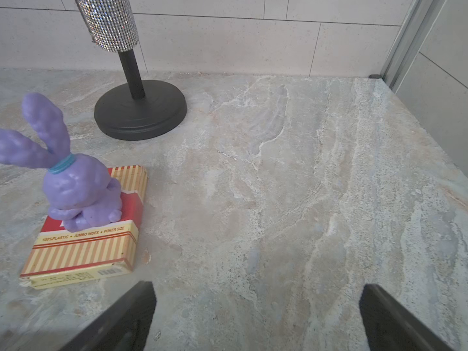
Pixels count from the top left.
Counting only the direction the gripper points, the storage box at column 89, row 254 is ahead of the jaw tips by 0.052m.
Seen from the wrist camera, the storage box is offset from the fingertips by 0.126m to the left.
